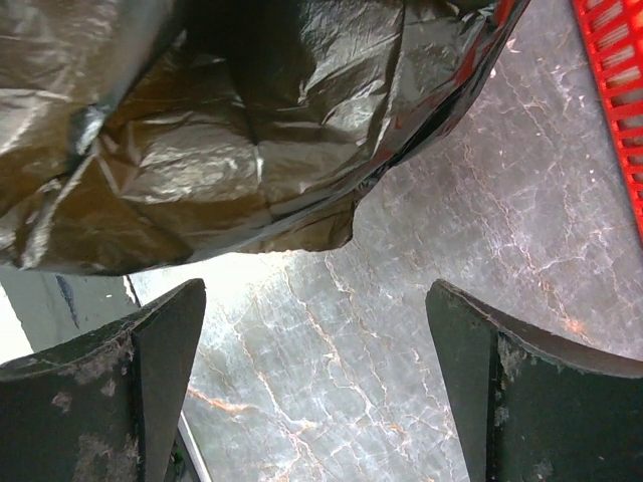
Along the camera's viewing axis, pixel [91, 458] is 0.077 m out.
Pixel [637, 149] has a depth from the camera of 0.285 m.
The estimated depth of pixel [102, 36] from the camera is 0.075 m.
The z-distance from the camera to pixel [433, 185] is 0.332 m.
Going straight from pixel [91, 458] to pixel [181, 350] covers 0.049 m.
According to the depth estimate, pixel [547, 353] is 0.079 m from the camera.
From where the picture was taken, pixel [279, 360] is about 0.364 m away.
